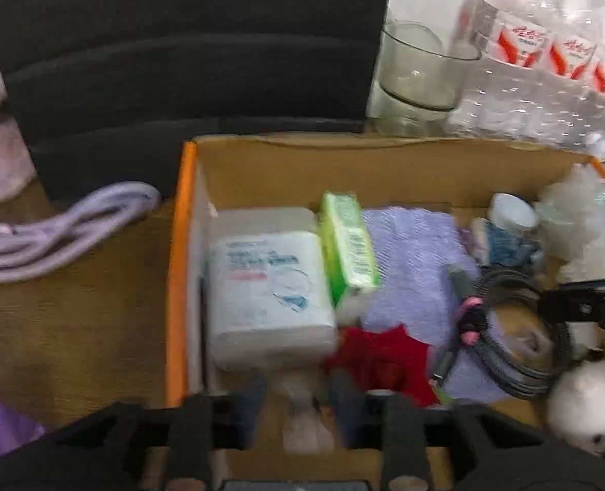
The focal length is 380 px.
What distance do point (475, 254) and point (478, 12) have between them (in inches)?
8.44

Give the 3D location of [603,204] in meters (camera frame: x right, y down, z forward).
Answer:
(0.235, -0.039, 0.231)

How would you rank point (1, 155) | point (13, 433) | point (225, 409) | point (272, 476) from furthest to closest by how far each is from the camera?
point (1, 155), point (272, 476), point (13, 433), point (225, 409)

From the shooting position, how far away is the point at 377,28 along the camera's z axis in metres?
0.200

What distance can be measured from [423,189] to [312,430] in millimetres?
180

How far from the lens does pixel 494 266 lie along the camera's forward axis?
244 millimetres

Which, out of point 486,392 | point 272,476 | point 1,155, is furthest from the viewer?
point 1,155

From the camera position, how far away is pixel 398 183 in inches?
10.16

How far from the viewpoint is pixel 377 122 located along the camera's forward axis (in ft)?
1.130

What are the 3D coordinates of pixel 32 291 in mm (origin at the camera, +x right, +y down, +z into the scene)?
(-194, 28, 224)

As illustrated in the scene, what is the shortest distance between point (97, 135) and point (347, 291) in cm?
20.2

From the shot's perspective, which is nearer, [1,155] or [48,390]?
[48,390]

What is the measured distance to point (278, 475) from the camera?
16.7cm

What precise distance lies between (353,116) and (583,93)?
0.260 meters

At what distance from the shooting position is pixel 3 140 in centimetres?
24.0

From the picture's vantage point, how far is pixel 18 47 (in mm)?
170

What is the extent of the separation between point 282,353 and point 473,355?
117 millimetres

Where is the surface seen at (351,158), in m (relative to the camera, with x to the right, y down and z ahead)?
(0.031, -0.056, 0.239)

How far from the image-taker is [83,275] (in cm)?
23.4

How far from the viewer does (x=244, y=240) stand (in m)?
0.204

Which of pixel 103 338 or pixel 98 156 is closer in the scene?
pixel 103 338

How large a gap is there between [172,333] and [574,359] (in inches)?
9.72

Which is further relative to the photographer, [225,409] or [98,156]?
[98,156]
